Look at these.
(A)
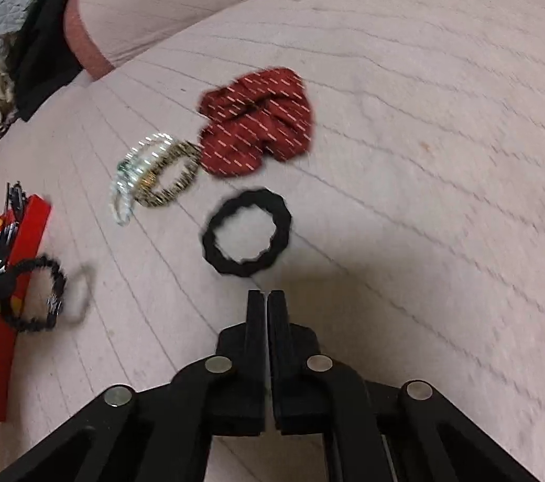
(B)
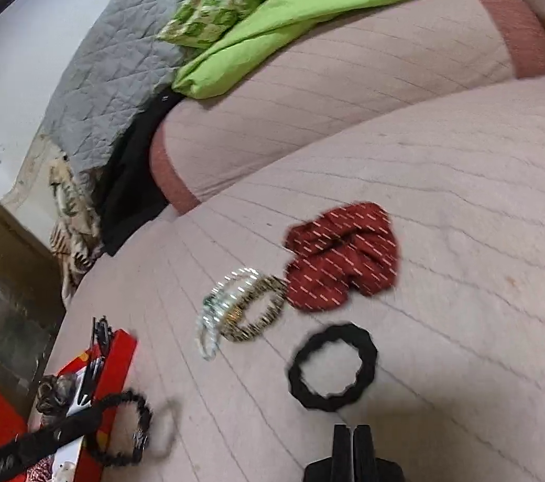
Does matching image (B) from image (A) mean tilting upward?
Yes
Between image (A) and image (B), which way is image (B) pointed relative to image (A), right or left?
Left
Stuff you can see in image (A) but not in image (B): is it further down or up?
Down
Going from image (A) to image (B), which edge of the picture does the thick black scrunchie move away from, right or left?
Left
